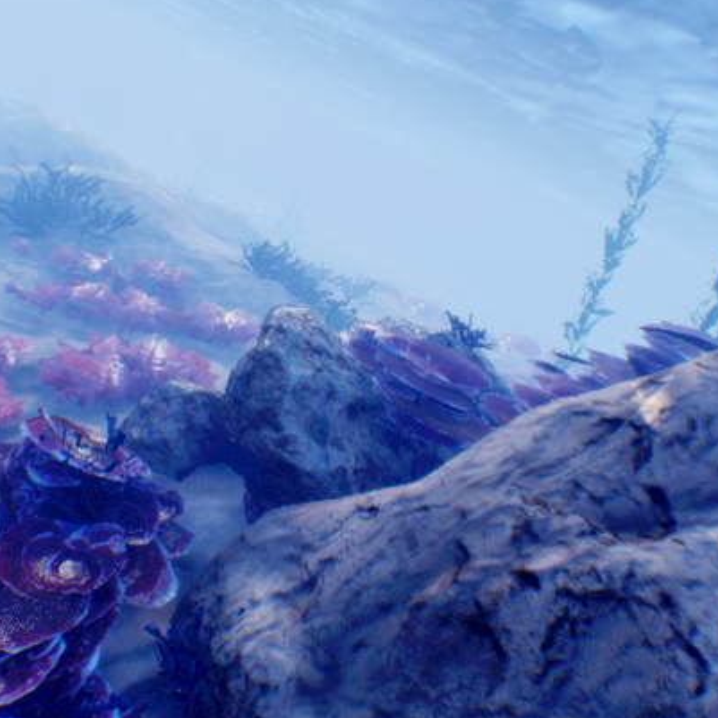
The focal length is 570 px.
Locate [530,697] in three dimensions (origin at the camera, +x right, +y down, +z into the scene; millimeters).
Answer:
(779, 1517, 2928)

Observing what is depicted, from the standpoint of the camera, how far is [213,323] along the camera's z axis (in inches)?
440

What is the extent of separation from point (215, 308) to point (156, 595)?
23.6 feet

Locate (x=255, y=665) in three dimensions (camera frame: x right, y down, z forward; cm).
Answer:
(-59, 168, 349)

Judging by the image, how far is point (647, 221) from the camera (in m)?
47.9

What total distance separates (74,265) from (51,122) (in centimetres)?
1348

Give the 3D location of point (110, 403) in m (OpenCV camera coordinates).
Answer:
(-3.16, 0.52, 7.29)

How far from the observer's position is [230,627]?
3762 mm

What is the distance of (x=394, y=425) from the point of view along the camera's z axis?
18.6 feet

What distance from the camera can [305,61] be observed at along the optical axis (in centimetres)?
3956

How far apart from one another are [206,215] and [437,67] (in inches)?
559

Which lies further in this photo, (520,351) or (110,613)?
(520,351)

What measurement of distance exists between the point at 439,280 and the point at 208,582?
205 feet

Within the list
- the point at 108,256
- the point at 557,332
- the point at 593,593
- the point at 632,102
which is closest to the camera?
the point at 593,593

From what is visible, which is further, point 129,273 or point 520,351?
point 520,351

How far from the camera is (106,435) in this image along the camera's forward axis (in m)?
4.38

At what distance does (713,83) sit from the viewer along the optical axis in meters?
17.0

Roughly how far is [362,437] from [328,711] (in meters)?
2.41

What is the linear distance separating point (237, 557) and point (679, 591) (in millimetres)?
2684

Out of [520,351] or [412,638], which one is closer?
[412,638]

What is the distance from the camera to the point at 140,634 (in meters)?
4.21

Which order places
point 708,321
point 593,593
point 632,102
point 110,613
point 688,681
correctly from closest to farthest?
point 688,681 < point 593,593 < point 110,613 < point 708,321 < point 632,102

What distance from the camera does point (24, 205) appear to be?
11510mm
